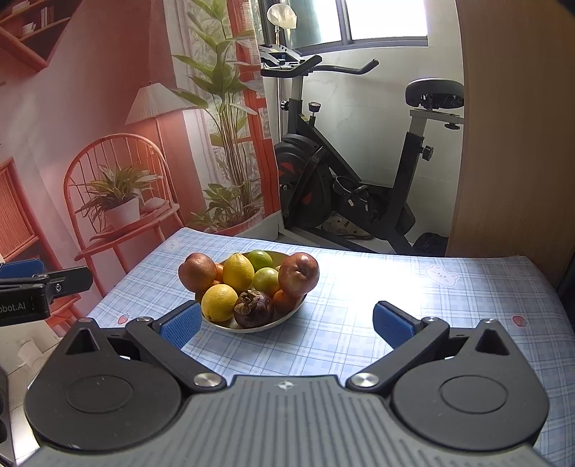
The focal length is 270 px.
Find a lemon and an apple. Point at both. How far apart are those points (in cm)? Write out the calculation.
Lemon: at (218, 302), depth: about 38.0 cm
Apple: at (298, 276), depth: about 36.5 cm
Gap in the image plane: about 12.4 cm
Depth gap = 38.0 - 36.5 = 1.5 cm
Straight-line distance = sqrt(gap in the image plane^2 + depth gap^2) = sqrt(12.4^2 + 1.5^2) = 12.5 cm
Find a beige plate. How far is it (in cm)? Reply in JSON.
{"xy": [230, 325], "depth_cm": 38.3}
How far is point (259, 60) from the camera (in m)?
0.97
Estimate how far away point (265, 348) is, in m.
0.36
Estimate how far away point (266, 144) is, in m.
1.17
